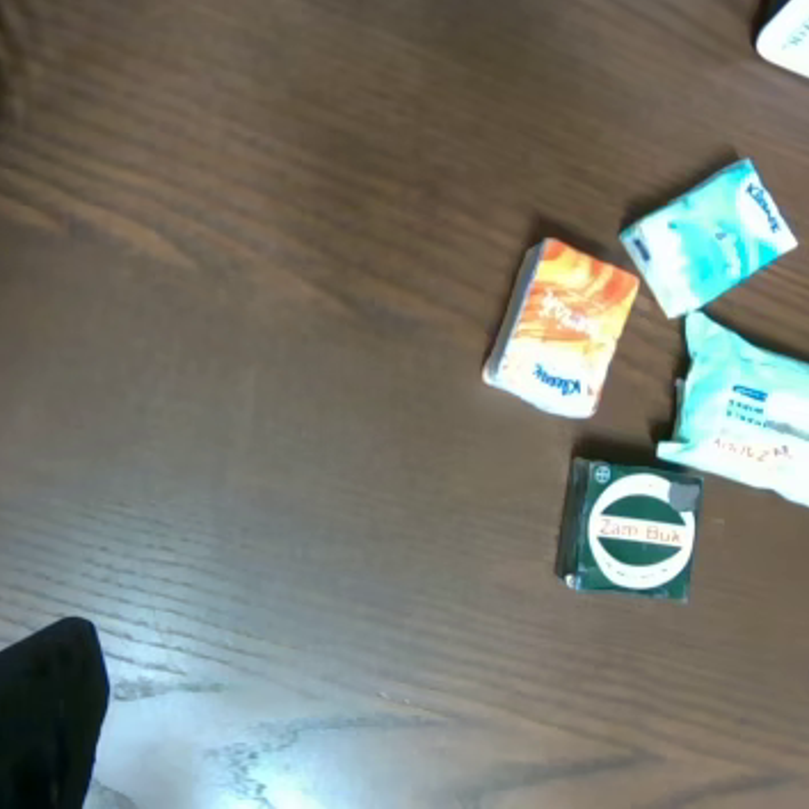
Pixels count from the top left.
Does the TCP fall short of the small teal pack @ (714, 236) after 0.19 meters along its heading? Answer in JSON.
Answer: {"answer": true}
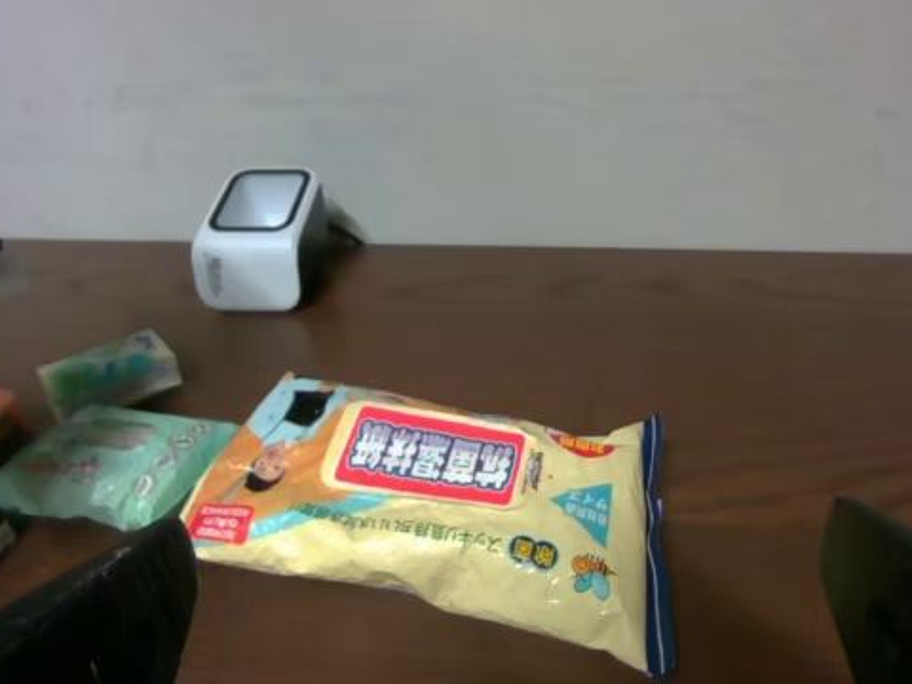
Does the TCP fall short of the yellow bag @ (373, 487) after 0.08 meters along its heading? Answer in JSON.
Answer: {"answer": true}
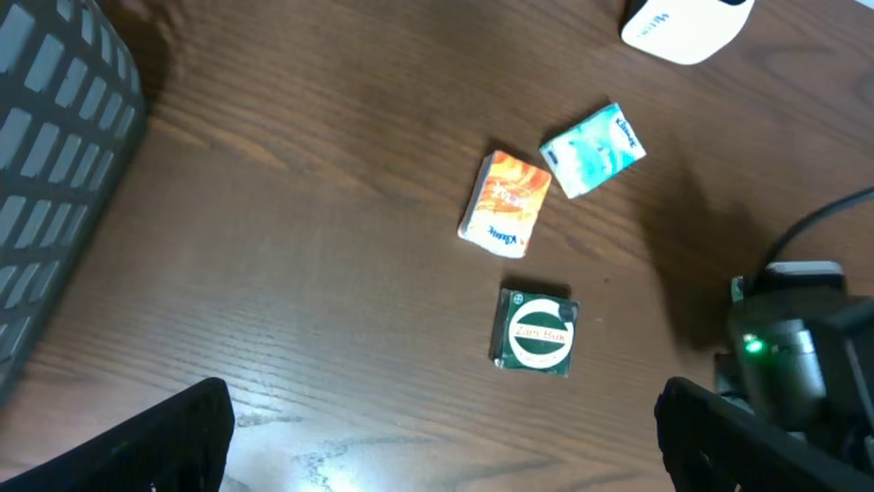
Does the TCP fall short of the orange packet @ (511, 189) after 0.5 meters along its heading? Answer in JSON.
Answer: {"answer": false}
